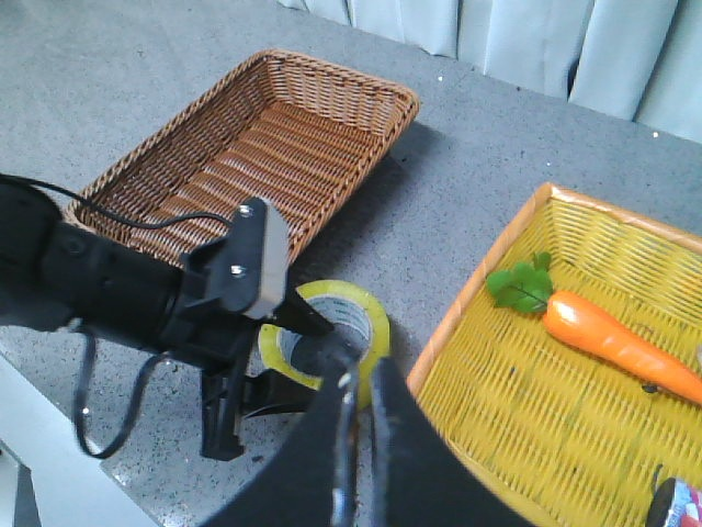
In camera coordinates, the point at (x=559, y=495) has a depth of 390 millimetres.
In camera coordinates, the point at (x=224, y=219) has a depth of 541 millimetres.
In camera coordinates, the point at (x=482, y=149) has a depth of 626 millimetres.
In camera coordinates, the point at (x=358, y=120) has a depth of 643 millimetres.
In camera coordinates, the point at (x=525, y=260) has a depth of 481 millimetres.
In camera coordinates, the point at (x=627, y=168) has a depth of 586 millimetres.
